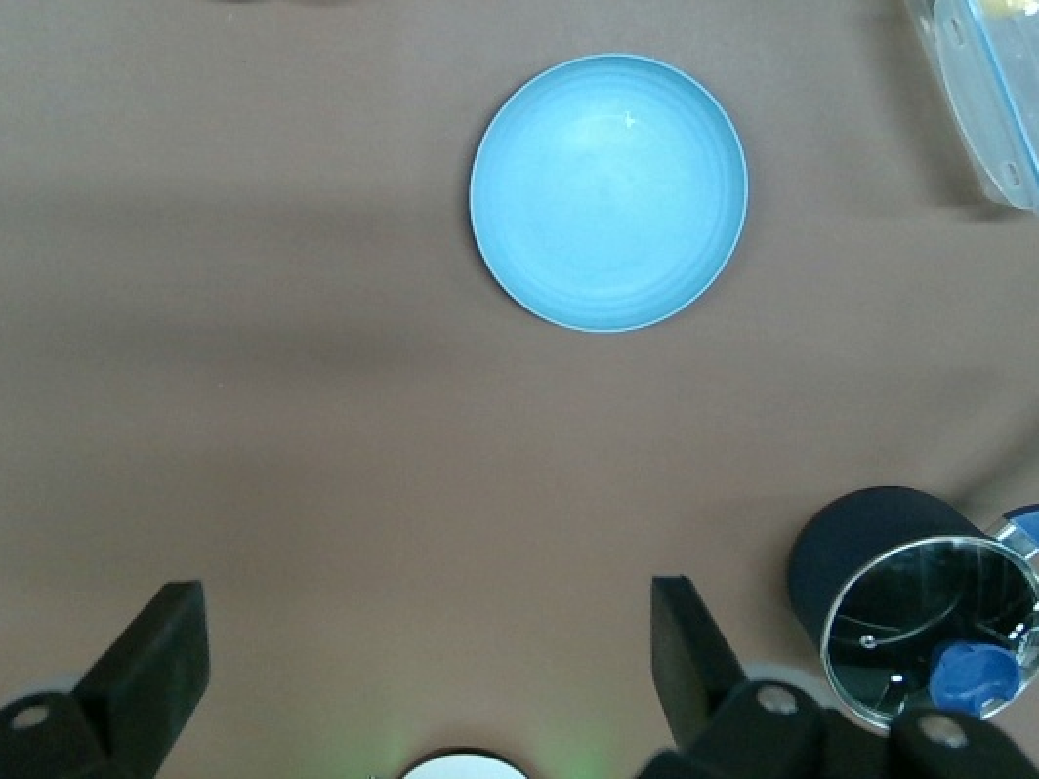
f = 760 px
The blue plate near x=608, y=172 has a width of 201 mm.
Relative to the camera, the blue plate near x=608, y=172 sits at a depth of 556 mm.
